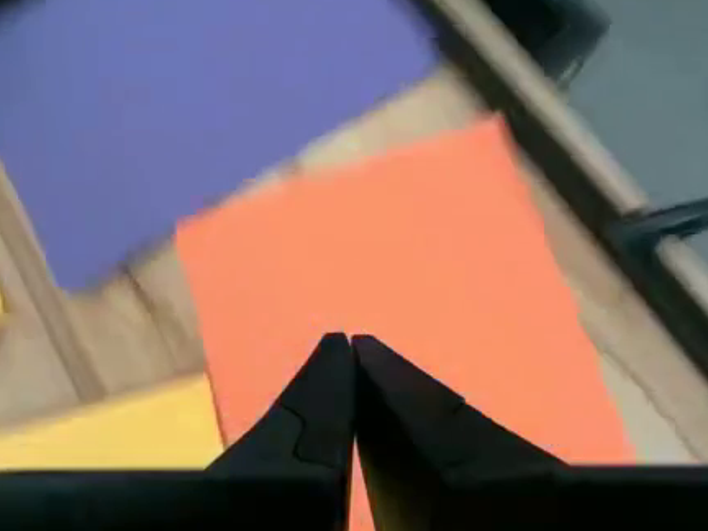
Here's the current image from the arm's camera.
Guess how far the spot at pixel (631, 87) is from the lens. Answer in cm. Approx. 115.2 cm
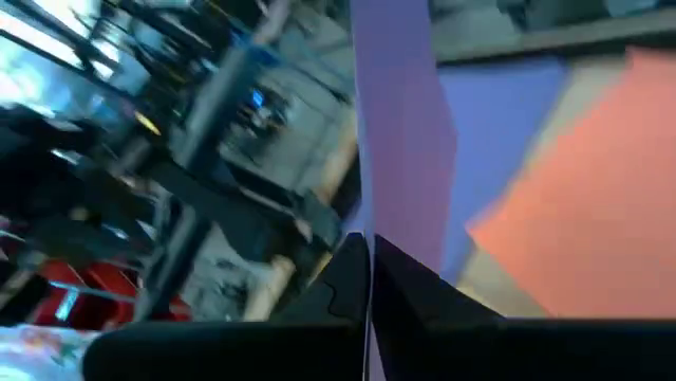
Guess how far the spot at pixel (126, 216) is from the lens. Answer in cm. Approx. 28.4 cm
